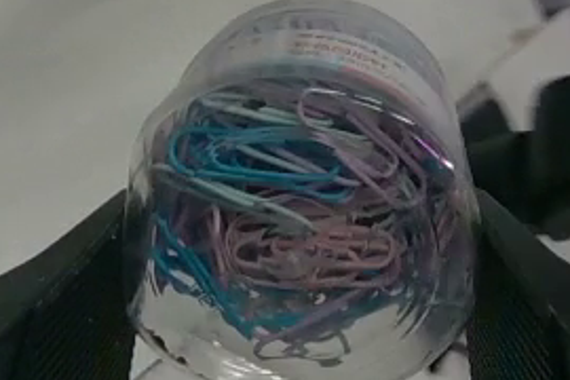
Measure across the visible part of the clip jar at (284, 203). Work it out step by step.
Real size ≈ 5.4 cm
Opposite edges: (127, 203), (476, 203)
Size in the image = 476 - 127 = 349 px
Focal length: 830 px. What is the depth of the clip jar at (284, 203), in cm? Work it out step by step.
Distance from the camera = focal length * real size / size in the image = 830 * 5.4 / 349 = 12.8 cm
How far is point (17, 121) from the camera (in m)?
0.341
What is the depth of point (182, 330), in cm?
12.5
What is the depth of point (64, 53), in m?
0.363
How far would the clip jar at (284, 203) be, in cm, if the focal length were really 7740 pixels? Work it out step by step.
Distance from the camera = focal length * real size / size in the image = 7740 * 5.4 / 349 = 119.8 cm
